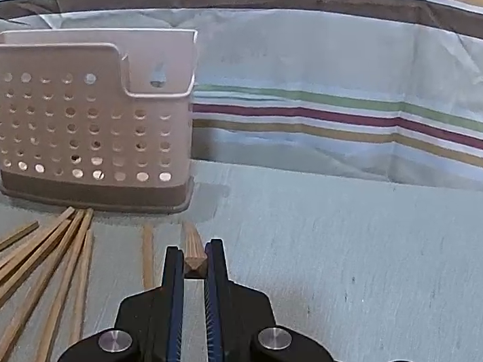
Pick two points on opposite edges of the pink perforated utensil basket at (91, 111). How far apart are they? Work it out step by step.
Physical size ≈ 15.8 cm
Edges: (86, 29), (86, 206)
Size in the image = 206 - 29 = 177 px
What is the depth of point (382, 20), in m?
0.417
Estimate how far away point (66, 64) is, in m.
0.304
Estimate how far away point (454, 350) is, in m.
0.211
